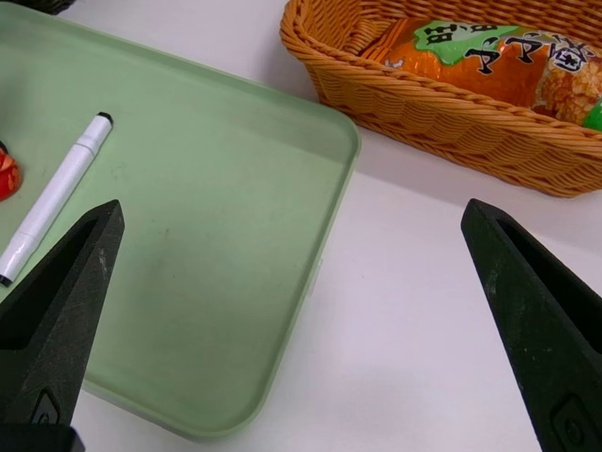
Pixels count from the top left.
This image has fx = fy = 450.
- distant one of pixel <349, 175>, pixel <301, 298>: pixel <349, 175>
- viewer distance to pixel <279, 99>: 381 millimetres
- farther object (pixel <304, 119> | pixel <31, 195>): pixel <304, 119>
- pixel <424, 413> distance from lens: 281 millimetres
